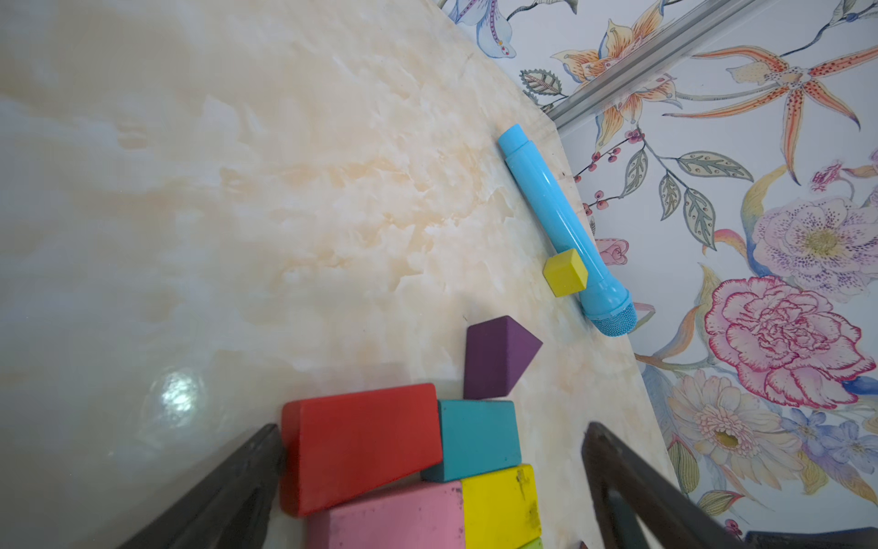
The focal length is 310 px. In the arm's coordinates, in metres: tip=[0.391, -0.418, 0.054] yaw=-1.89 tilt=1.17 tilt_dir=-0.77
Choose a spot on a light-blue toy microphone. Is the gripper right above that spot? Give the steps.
Light-blue toy microphone: pixel (556, 224)
Where the gripper would land: (386, 442)
Offset right in the picture: about 0.191 m
Offset up in the picture: about 0.185 m
Picture right, in the arm's axes = (cos(yaw), sin(yaw)) = (cos(-1.89), sin(-1.89)) = (-0.314, -0.949)
Picture up, in the arm's axes = (-sin(yaw), cos(yaw)) = (0.949, -0.314)
Move = offset right * picture right + offset up * picture up = 0.191 * (-0.314, -0.949) + 0.185 * (0.949, -0.314) = (0.116, -0.239) m
Goal = tip + move = (0.391, -0.418) + (0.116, -0.239) = (0.507, -0.657) m
Length of the move = sqrt(0.116^2 + (-0.239)^2) = 0.266 m
Lined up (within 0.02 m)? 0.266 >= 0.02, so no
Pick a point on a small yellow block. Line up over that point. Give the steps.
Small yellow block: pixel (565, 271)
Where the gripper would land: (386, 442)
Offset right in the picture: about 0.191 m
Offset up in the picture: about 0.135 m
Picture right, in the arm's axes = (cos(yaw), sin(yaw)) = (cos(-1.89), sin(-1.89)) = (-0.314, -0.949)
Picture up, in the arm's axes = (-sin(yaw), cos(yaw)) = (0.949, -0.314)
Move = offset right * picture right + offset up * picture up = 0.191 * (-0.314, -0.949) + 0.135 * (0.949, -0.314) = (0.068, -0.224) m
Goal = tip + move = (0.391, -0.418) + (0.068, -0.224) = (0.459, -0.642) m
Length of the move = sqrt(0.068^2 + (-0.224)^2) = 0.234 m
Lined up before moving (within 0.02 m)? 0.234 >= 0.02, so no
